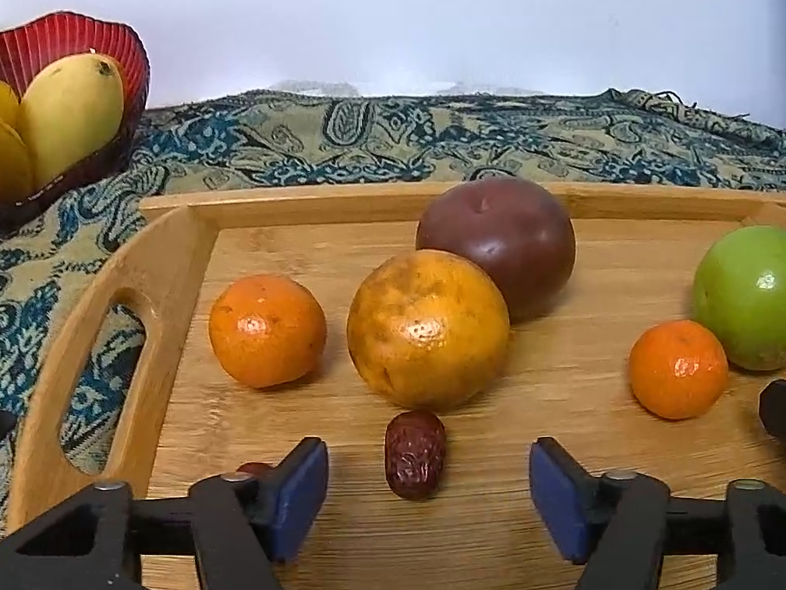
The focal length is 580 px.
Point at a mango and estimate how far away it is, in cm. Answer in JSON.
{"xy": [72, 116], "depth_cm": 31.2}
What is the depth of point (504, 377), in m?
0.215
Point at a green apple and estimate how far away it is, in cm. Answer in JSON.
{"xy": [762, 298], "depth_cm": 19.1}
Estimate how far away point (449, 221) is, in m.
0.223
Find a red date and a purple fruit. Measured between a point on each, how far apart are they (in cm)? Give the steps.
Red date: pixel (413, 455), depth ≈ 16.9 cm
Purple fruit: pixel (498, 246), depth ≈ 21.6 cm
Difference across the image ≈ 7.3 cm
Depth difference = 21.6 - 16.9 = 4.7 cm
Straight-line distance = √(difference across the image² + depth difference²) = √(7.3² + 4.7²) = 8.7 cm
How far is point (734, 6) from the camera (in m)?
0.544
